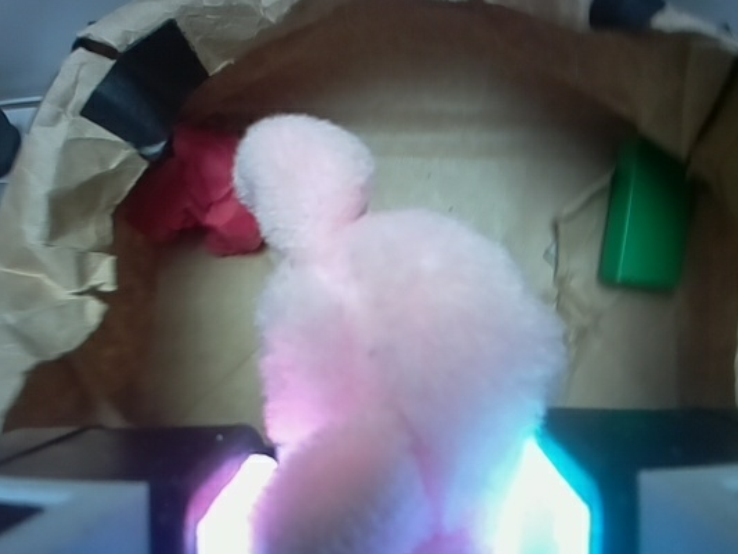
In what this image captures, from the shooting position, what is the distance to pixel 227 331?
0.741 feet

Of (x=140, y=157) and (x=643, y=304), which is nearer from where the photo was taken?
(x=140, y=157)

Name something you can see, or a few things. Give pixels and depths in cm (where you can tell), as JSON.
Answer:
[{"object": "brown paper basin", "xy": [47, 229], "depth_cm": 13.0}, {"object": "pink bunny", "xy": [402, 382]}]

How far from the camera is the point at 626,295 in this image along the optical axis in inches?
8.49

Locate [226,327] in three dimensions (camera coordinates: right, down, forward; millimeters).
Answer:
(-71, 25, 226)

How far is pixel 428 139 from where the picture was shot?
230 millimetres

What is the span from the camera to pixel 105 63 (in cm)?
13.0

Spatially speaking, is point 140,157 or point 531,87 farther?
point 531,87

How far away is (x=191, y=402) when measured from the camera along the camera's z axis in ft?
0.730

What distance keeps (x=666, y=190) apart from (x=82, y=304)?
241mm

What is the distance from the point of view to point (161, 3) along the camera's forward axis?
13.3 centimetres

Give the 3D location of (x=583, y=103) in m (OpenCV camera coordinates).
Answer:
(0.108, -0.088, 0.226)

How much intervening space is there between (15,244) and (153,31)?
7.5cm

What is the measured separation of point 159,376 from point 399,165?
6.27 inches

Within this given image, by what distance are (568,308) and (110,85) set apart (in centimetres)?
20.7

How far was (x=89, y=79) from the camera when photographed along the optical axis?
0.424 ft

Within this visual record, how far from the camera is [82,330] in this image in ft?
0.430
